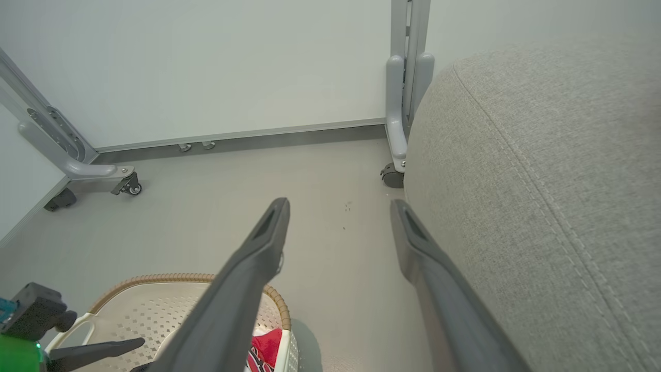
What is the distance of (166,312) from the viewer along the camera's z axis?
1.346 ft

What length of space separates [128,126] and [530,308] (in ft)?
3.234

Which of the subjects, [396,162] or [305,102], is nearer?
[396,162]

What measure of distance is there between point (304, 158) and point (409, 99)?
1.078 ft

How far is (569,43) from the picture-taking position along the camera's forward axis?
255mm

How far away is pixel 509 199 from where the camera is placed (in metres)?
0.183

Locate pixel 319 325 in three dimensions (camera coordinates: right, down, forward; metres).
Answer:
(-0.017, 0.242, 0.434)

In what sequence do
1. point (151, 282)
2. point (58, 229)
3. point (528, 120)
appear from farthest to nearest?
1. point (58, 229)
2. point (151, 282)
3. point (528, 120)

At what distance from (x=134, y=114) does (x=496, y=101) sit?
888 mm

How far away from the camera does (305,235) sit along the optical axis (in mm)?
565

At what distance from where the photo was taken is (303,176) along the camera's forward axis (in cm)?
69.9

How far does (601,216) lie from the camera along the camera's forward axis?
0.139 meters

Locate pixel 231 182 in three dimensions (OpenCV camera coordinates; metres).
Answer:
(-0.282, -0.007, 0.728)

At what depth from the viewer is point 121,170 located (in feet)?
2.351

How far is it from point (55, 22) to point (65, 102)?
0.239m

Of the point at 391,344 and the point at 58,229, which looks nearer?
the point at 391,344

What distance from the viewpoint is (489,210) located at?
19.5cm
